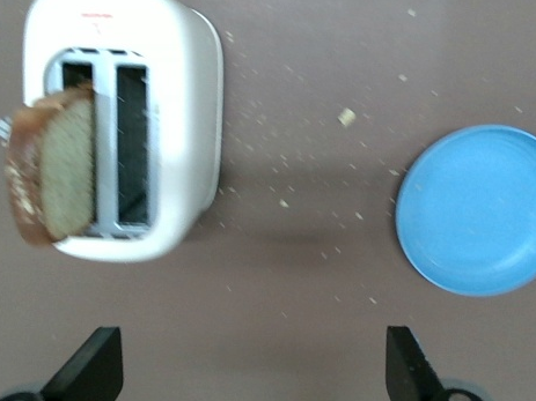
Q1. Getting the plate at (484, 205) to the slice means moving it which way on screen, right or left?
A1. Left

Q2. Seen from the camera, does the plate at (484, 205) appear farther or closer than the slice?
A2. Farther

